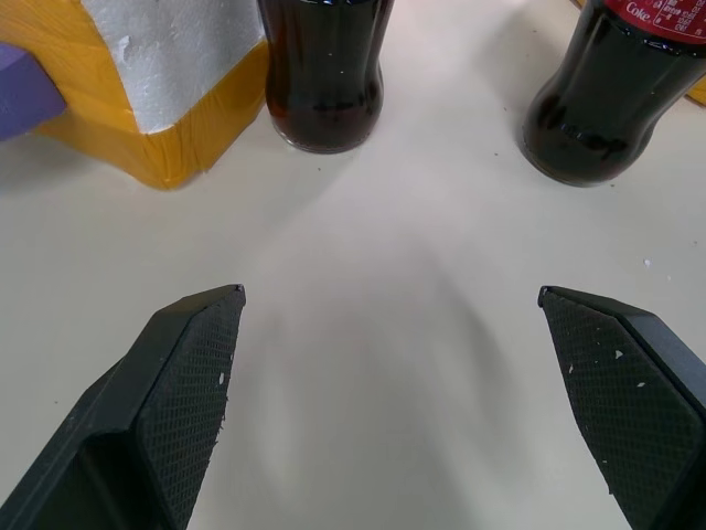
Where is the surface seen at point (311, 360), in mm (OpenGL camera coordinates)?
(-14, -33, -154)

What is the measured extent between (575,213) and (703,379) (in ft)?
0.464

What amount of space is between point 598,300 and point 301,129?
5.76 inches

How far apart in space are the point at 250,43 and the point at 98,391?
167mm

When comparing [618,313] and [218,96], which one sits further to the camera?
[218,96]

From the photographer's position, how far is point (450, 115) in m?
0.215

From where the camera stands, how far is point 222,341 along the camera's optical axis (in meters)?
0.089

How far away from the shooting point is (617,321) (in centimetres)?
7.6

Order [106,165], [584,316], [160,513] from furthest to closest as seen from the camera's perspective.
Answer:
[106,165] > [584,316] > [160,513]

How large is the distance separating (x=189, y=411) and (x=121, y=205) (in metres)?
0.138

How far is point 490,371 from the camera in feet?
0.506

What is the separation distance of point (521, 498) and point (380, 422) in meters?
0.049

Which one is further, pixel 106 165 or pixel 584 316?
pixel 106 165

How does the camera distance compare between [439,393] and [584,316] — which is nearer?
[584,316]

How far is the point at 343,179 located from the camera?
0.194 metres

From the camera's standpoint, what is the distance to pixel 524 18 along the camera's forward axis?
256 mm

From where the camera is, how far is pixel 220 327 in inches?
3.45

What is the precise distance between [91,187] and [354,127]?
0.382ft

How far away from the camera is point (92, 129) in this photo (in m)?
0.170

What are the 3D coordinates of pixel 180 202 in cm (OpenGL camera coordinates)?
(-7.2, 2.7, -18.3)

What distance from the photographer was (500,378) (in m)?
0.153

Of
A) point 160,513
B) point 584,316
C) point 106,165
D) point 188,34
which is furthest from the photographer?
point 106,165

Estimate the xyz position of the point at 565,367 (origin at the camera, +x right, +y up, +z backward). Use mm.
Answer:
(46, -22, -93)
